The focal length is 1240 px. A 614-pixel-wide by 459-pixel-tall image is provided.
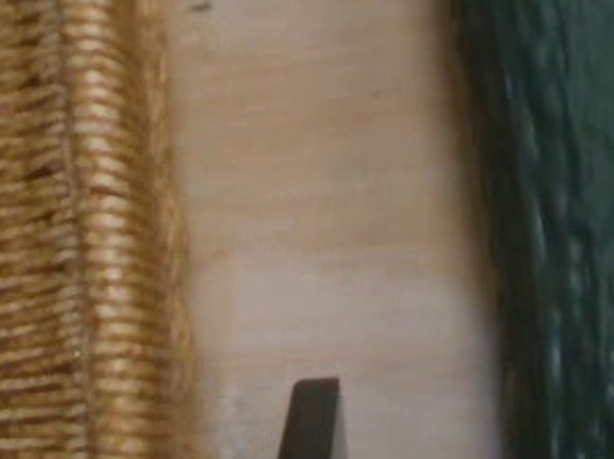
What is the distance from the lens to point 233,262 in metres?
0.27

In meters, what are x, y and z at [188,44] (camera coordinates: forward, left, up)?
(0.276, 0.026, 0.041)

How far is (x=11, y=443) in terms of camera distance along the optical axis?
0.27 metres

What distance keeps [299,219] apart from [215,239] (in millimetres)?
19

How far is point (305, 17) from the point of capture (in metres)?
0.27

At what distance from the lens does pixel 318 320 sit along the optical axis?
259mm

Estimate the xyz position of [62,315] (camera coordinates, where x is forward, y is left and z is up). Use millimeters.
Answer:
(273, 52, -19)

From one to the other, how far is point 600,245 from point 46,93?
5.19 inches

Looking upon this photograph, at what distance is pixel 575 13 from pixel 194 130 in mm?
92

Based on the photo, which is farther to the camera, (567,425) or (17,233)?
(17,233)

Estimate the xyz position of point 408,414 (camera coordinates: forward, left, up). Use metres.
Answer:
(0.250, -0.020, -0.037)

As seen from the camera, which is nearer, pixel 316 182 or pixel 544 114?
pixel 544 114

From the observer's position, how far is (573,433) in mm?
211

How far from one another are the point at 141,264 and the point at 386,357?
0.07 meters

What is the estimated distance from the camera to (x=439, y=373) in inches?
9.82

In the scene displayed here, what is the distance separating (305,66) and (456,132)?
36mm

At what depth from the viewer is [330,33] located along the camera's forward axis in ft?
0.87

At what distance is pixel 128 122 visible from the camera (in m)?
0.21

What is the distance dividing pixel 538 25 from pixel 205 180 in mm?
86

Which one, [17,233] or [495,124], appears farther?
[17,233]

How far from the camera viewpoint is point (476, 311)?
0.25m
